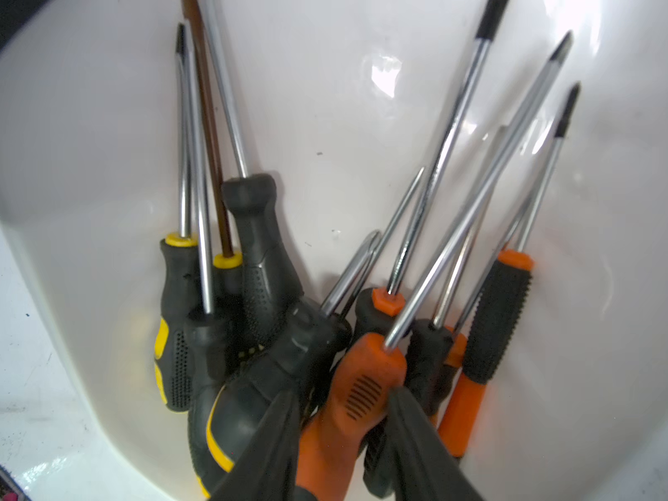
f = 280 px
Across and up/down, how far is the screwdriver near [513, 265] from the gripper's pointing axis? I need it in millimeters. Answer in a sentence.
Shift 58 millimeters to the right and 40 millimeters up.
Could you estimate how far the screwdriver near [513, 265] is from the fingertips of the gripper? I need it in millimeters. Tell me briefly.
73 millimeters away.
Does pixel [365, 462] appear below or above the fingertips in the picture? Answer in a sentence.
Pixel [365, 462] appears below the fingertips in the picture.
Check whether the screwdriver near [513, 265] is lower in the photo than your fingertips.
No.
